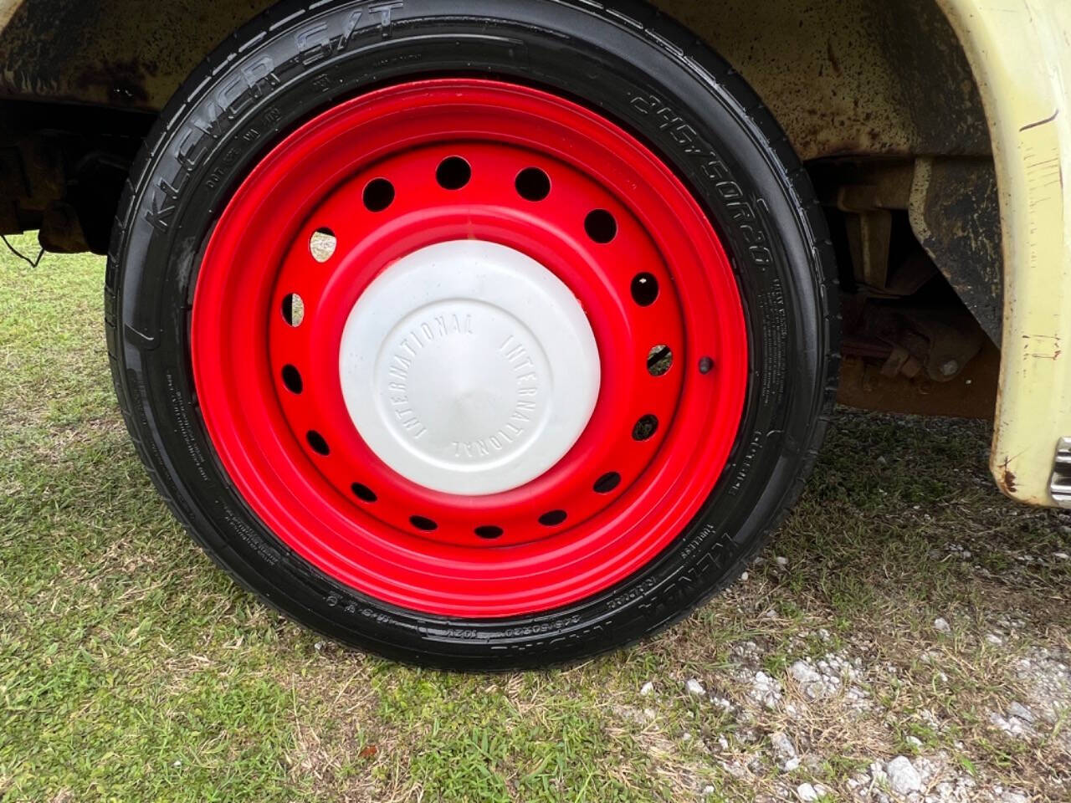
Q1. Give the depth of the red steel wheel located at column 470, row 349 relative to the camera.
A1. 78.7cm

Q2. Give the depth of the white center cap relative to the camera.
A2. 78.9cm

Q3. Give the depth of the red wheel rim lip relative to the camera.
A3. 89.7cm

Q4. Give the depth of the spot at column 827, row 34 relative to the camera.
A4. 77.3cm

Q5. Give the depth of the spot at column 965, row 387 relative to the camera.
A5. 98.0cm

Q6. Give the depth of the spot at column 471, row 238 relative to the camera.
A6. 79.4cm

Q7. 36cm — is the spot at column 440, row 570 closer than that to the camera?
A7. Nope

